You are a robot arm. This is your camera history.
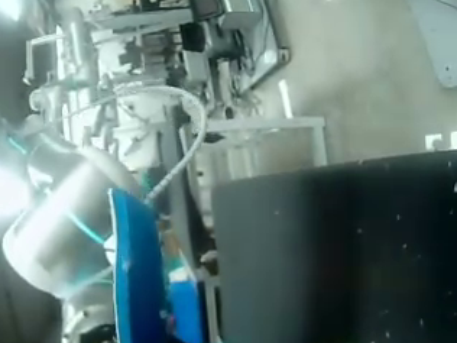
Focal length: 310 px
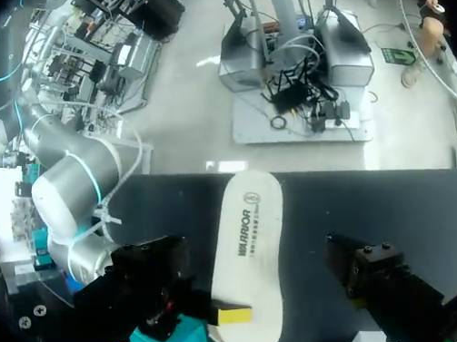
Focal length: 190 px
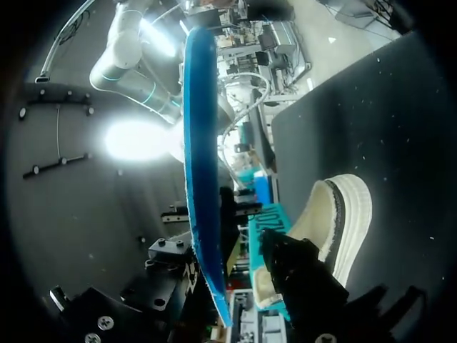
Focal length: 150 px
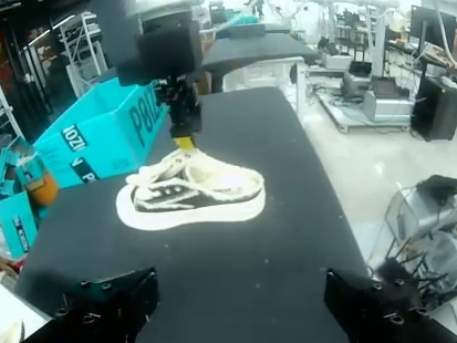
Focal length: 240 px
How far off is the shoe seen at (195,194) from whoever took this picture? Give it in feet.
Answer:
I'd say 1.1 ft.
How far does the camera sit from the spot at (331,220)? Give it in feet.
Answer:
The camera is 1.1 ft from the spot at (331,220).
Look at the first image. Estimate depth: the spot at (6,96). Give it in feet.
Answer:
Estimated at 11.4 ft.
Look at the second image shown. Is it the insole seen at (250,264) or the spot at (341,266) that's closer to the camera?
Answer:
The spot at (341,266), by the look of it.
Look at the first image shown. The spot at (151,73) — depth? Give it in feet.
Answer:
Its depth is about 11.7 ft.
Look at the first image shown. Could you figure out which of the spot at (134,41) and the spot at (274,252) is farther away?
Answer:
The spot at (134,41) is farther.
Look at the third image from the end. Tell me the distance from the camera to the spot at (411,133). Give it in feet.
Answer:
That's 2.3 ft.
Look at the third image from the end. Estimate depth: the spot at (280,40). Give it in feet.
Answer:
2.5 ft from the camera.
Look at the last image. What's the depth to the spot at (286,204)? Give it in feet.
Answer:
Around 1.2 ft.
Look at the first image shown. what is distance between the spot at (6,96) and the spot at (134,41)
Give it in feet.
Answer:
Roughly 6.9 ft in a straight line.
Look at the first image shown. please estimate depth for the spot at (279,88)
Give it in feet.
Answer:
Close to 6.1 ft.
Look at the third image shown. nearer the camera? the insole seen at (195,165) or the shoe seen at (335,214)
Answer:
The insole is closer to the camera.
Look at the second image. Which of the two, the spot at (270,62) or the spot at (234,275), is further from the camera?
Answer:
My answer is the spot at (270,62).
